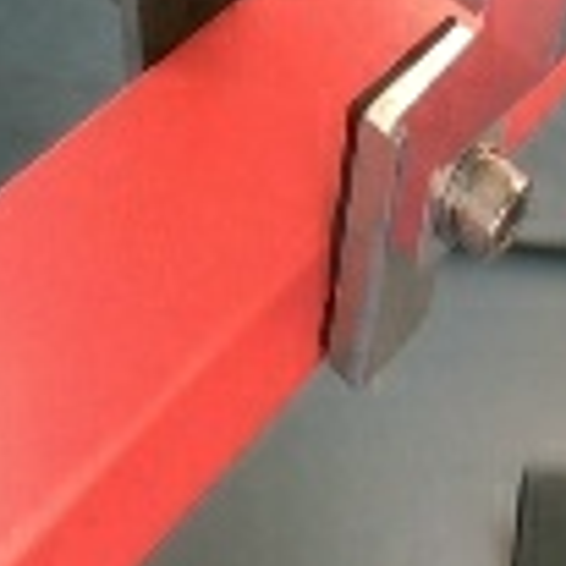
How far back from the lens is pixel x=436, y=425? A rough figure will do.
Approx. 0.37 meters
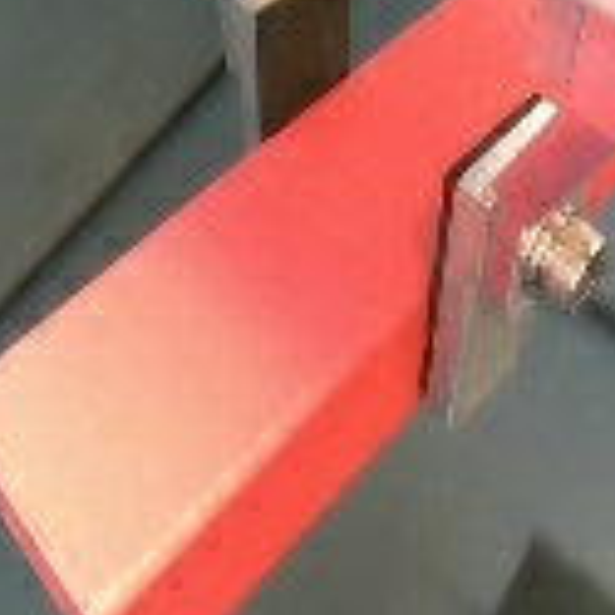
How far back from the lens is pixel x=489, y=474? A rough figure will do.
Approx. 0.34 meters
